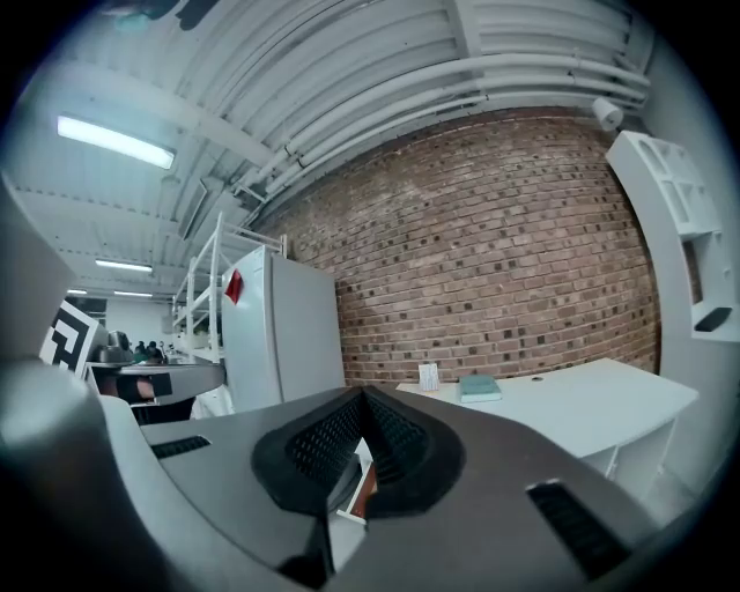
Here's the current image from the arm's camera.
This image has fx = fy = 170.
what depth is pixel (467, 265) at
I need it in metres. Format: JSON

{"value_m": 0.852}

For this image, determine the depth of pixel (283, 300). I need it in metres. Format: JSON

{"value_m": 0.760}

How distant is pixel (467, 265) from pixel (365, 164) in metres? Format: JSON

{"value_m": 1.100}

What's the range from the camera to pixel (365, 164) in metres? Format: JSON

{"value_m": 1.189}

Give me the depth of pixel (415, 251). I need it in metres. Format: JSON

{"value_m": 0.985}

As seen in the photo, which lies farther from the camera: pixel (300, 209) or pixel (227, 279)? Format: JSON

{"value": "pixel (300, 209)"}

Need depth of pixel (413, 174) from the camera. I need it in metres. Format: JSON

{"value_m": 1.011}

